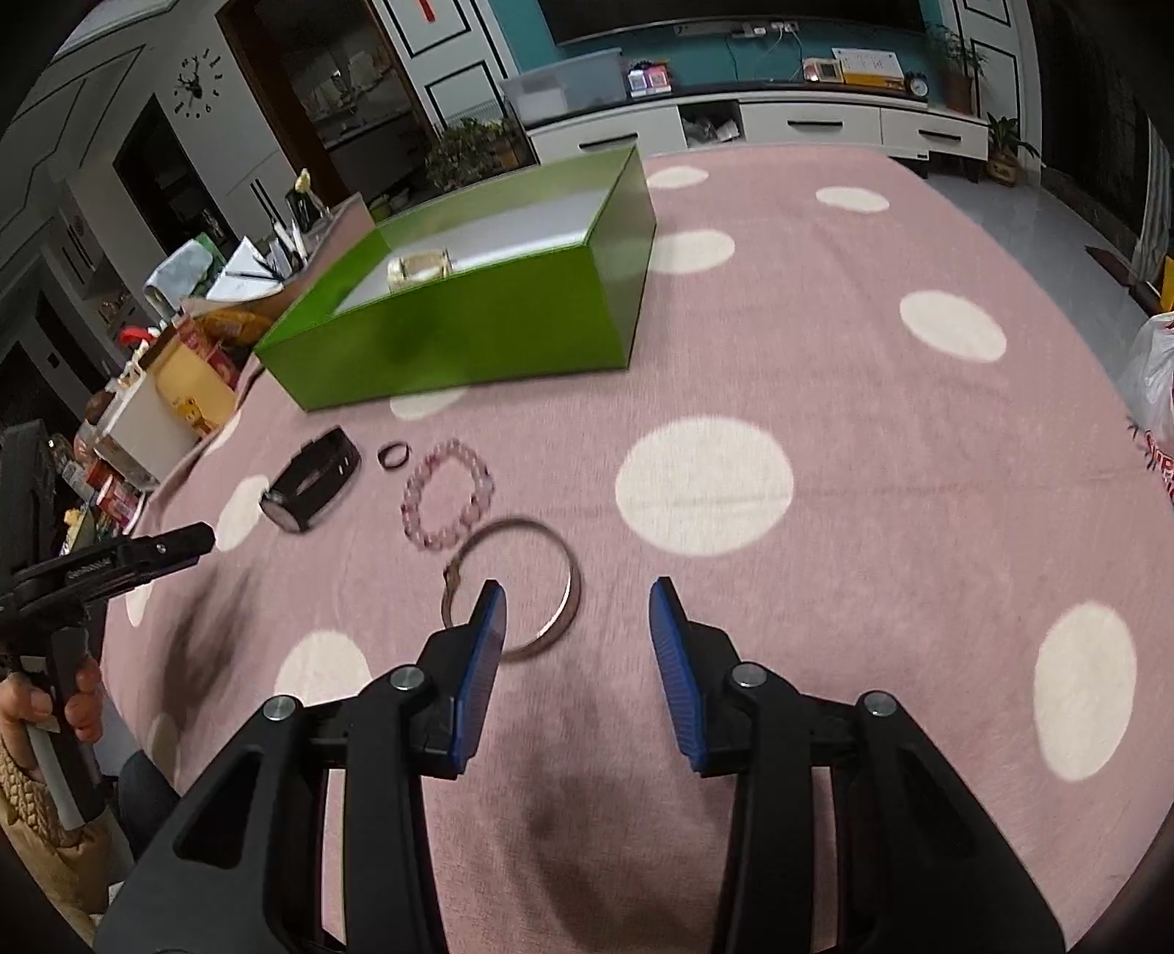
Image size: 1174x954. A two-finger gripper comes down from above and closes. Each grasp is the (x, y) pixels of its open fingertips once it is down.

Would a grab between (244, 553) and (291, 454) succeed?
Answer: No

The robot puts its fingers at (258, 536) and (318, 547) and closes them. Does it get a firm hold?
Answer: No

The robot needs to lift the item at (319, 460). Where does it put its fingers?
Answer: [[273, 538], [359, 430]]

